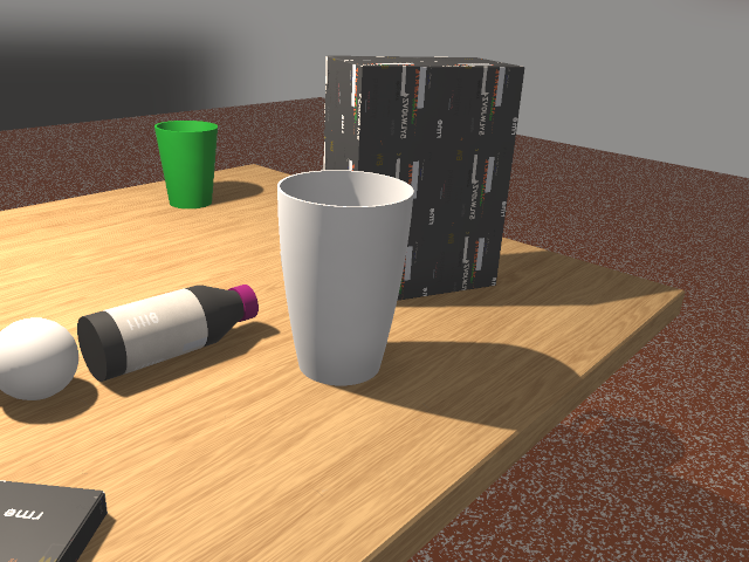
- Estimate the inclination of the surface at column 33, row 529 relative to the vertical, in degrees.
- 90 deg.
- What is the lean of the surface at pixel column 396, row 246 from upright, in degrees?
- 4 deg.
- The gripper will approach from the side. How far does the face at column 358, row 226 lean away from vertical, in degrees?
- 1 deg.
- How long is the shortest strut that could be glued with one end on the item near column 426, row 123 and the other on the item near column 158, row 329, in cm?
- 9.8 cm.
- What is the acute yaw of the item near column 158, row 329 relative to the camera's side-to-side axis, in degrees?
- 44 deg.
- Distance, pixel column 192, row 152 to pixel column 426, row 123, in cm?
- 37.6 cm.
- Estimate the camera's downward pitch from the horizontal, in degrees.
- 23 deg.
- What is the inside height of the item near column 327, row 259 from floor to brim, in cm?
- 14.3 cm.
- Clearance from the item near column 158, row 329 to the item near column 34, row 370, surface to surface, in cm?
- 0.9 cm.
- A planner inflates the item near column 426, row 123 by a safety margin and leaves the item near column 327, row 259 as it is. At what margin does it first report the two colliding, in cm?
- 5.6 cm.
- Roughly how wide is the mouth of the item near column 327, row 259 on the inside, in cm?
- 9.4 cm.
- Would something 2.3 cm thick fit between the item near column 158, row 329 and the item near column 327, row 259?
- Yes.
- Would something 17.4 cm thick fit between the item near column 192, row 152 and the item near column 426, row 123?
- Yes.
